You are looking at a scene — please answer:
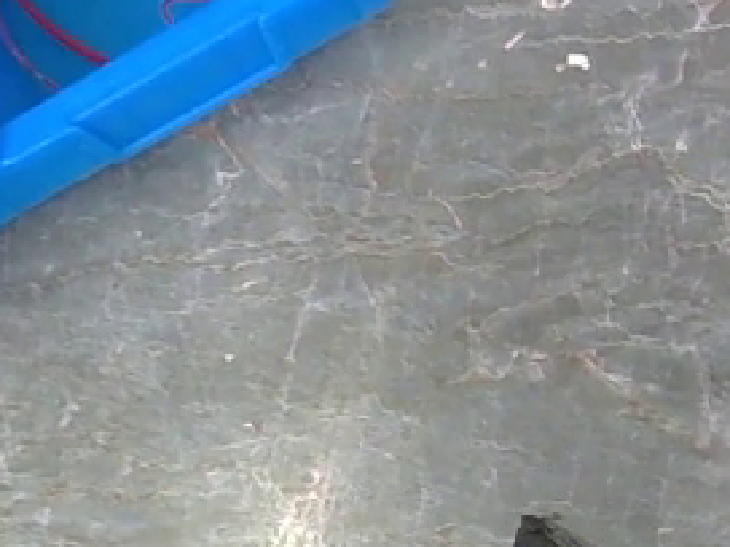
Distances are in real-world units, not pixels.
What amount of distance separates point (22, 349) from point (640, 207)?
0.229 metres

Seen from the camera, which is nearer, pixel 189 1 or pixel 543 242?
pixel 543 242

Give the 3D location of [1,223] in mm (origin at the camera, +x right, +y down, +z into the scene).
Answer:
(-145, -20, 413)

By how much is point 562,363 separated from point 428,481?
5.8 centimetres

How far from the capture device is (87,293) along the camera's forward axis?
395 mm

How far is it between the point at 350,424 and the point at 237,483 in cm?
4.5

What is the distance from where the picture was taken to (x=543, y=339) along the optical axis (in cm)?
35.0

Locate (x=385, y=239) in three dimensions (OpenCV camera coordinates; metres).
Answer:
(0.006, -0.011, 0.373)

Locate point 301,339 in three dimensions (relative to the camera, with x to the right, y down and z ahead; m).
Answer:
(-0.023, 0.023, 0.370)

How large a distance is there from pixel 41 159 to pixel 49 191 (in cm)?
2.1

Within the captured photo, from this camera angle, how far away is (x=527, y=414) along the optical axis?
345 mm

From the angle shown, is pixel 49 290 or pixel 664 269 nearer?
pixel 664 269

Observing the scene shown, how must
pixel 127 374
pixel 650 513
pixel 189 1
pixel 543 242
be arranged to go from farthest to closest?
pixel 189 1
pixel 127 374
pixel 543 242
pixel 650 513

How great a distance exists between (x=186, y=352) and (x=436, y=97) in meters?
0.126

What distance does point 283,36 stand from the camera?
35.5cm

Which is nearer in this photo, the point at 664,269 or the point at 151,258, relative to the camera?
the point at 664,269

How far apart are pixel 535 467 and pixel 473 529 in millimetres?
28

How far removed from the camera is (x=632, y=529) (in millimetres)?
328

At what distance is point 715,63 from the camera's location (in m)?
0.362

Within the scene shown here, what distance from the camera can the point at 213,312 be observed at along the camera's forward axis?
381mm

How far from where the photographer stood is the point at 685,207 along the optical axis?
1.154ft

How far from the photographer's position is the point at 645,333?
0.343 metres

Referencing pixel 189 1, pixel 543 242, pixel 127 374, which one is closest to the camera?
pixel 543 242
